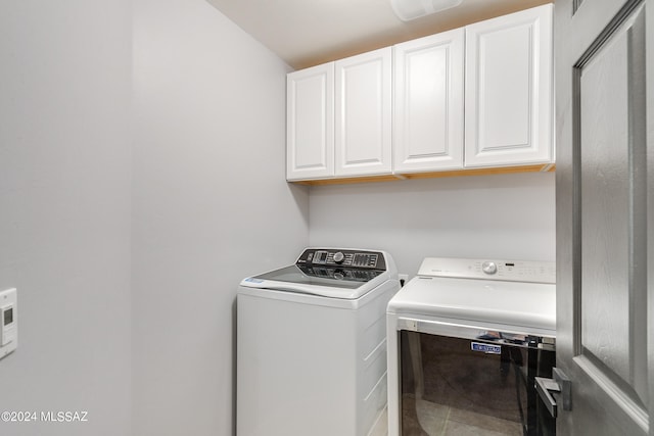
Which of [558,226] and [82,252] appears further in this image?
[82,252]

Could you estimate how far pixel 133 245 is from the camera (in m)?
1.12

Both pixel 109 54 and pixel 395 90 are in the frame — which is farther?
pixel 395 90

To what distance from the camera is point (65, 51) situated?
2.97 ft

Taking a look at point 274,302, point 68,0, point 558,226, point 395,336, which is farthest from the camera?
point 274,302

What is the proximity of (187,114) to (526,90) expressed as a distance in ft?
5.18

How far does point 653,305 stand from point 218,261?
149 cm

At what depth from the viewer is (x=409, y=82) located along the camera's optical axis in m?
1.65

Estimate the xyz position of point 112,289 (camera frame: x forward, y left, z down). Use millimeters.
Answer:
(1055, 759, 254)

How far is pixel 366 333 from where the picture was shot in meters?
1.41

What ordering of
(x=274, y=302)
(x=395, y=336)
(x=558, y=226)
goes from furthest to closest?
(x=274, y=302) → (x=395, y=336) → (x=558, y=226)

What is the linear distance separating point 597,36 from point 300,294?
1.31m

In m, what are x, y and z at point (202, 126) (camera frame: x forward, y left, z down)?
(1.42, 0.59, -0.44)

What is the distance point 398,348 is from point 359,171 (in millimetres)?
1000

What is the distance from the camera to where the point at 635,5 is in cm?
46

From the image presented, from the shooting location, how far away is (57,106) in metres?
0.88

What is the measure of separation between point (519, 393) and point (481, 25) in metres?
1.65

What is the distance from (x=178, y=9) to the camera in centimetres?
129

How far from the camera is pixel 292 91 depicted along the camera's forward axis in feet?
6.51

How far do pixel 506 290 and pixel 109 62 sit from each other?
6.14ft

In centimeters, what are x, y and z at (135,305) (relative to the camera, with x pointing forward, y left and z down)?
(113, 73, 33)

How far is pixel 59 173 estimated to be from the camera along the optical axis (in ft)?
2.91

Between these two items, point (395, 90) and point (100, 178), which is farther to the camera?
point (395, 90)
